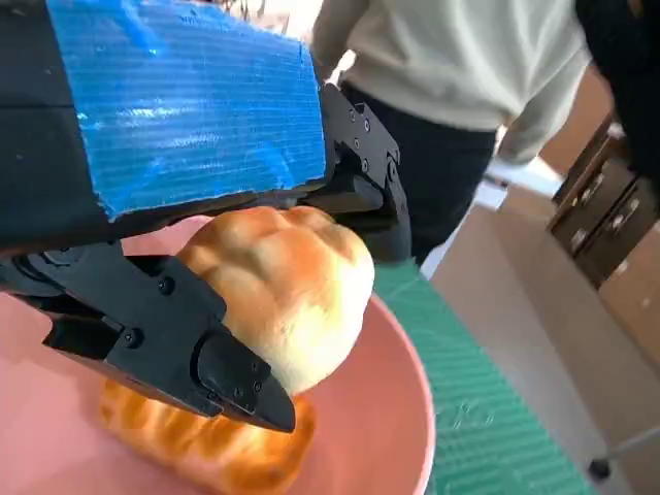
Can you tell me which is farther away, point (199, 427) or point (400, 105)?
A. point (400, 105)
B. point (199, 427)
A
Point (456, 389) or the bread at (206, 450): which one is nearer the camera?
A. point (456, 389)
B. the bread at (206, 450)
B
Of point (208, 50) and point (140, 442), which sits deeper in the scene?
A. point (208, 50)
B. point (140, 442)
B
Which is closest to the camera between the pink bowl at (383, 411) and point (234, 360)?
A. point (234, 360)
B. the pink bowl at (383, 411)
A
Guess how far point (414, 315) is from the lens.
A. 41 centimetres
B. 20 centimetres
A
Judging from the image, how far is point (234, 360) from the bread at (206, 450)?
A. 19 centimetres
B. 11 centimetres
B
